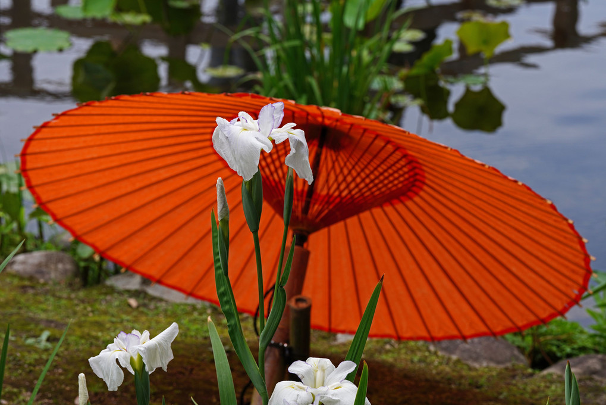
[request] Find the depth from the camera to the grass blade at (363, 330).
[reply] 137.5 centimetres
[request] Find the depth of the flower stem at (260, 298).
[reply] 134.1 centimetres
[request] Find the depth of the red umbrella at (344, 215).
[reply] 212.6 centimetres
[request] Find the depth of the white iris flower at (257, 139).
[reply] 127.7 centimetres
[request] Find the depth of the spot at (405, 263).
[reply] 234.3 centimetres
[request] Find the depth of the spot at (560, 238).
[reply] 207.9 centimetres
